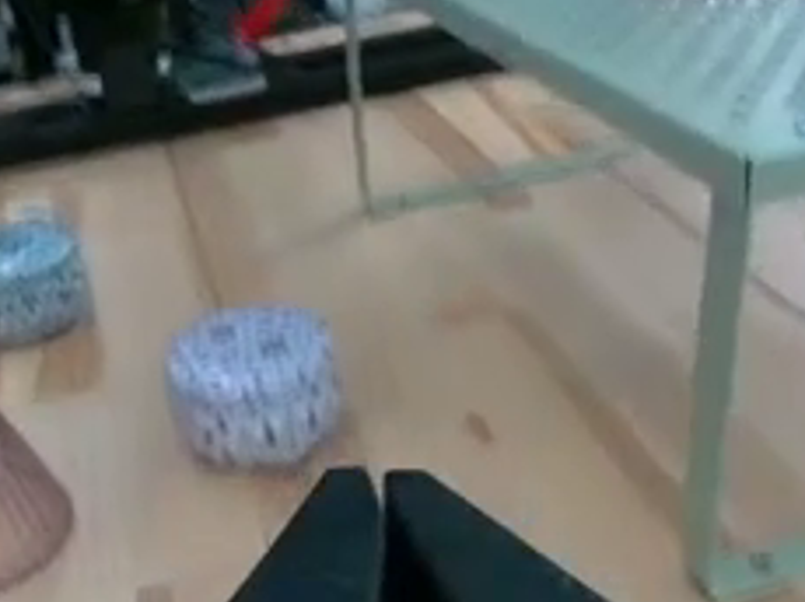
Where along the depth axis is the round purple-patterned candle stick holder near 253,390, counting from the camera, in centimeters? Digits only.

38.2

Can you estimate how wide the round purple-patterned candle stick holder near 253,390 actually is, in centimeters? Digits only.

5.8

